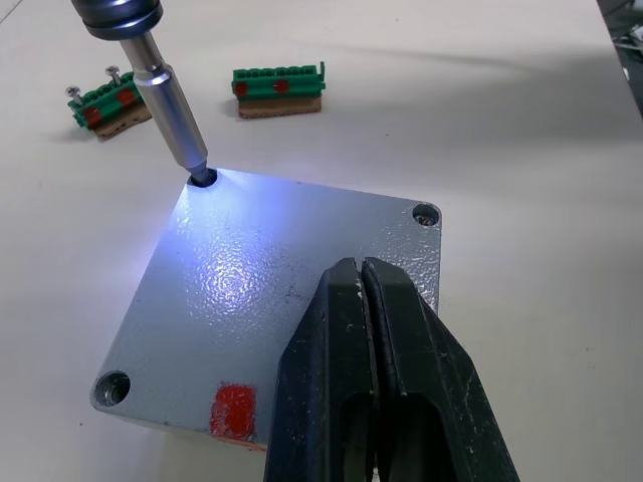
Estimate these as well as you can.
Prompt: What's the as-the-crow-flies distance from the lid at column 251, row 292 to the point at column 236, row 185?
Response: 4 centimeters.

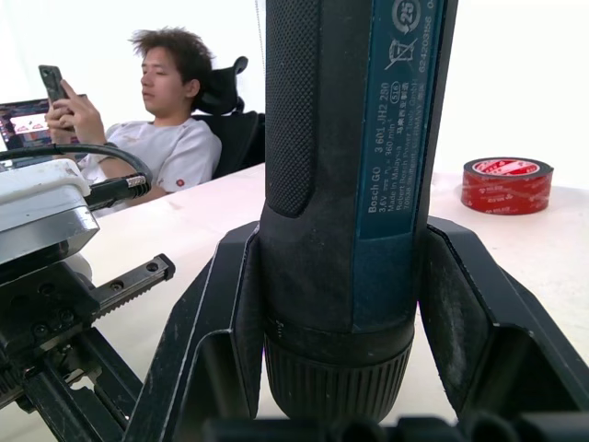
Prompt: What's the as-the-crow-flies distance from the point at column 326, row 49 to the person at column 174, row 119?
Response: 112 centimeters.

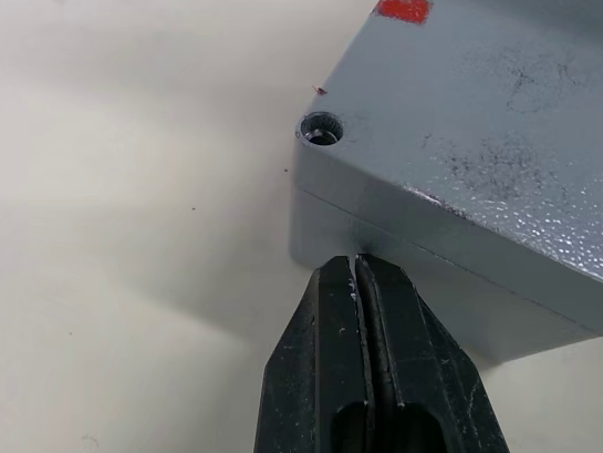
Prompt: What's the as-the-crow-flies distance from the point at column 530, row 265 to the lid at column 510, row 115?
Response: 3 centimeters.

